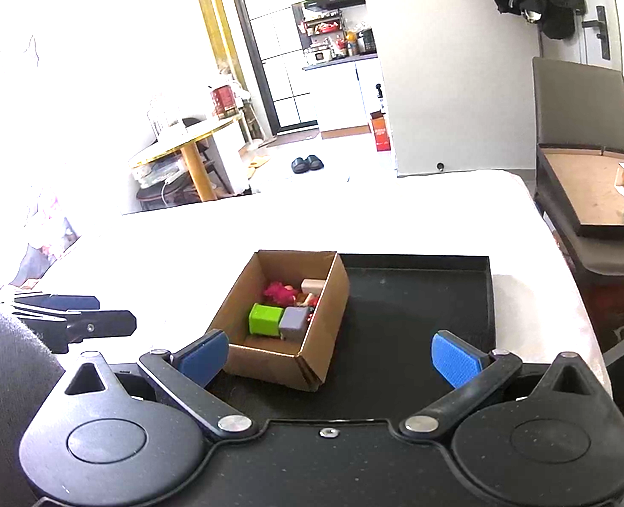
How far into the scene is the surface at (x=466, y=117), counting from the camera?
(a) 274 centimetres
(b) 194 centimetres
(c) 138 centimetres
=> (c) 138 centimetres
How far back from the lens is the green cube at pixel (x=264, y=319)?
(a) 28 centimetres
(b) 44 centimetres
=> (b) 44 centimetres
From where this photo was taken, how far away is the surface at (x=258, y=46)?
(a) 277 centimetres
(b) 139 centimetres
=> (a) 277 centimetres
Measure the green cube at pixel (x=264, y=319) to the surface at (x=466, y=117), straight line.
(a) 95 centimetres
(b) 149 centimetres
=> (b) 149 centimetres
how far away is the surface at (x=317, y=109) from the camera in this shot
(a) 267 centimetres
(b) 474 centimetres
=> (a) 267 centimetres
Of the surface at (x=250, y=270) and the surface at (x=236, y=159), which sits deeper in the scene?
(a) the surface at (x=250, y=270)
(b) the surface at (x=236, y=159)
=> (b) the surface at (x=236, y=159)
